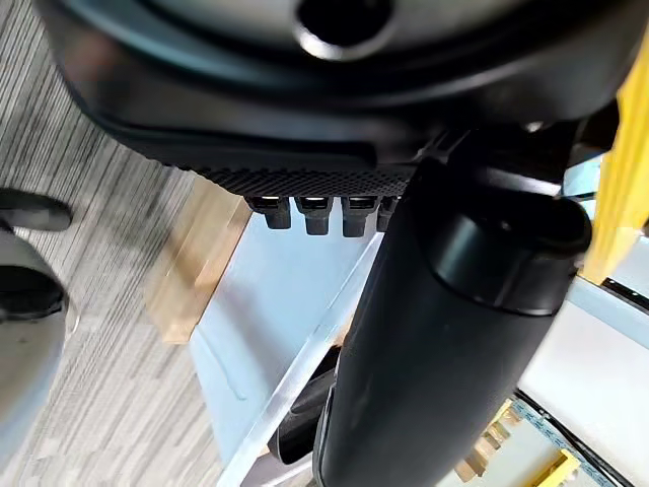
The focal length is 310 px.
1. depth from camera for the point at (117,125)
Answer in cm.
Approx. 5.3 centimetres.
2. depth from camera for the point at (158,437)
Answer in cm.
Approx. 102.1 centimetres.
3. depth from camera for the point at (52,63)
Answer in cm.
Approx. 44.0 centimetres.
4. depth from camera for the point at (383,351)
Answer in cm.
Approx. 6.6 centimetres.
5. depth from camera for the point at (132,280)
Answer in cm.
Approx. 68.2 centimetres.
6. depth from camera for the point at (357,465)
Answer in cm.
Approx. 8.2 centimetres.
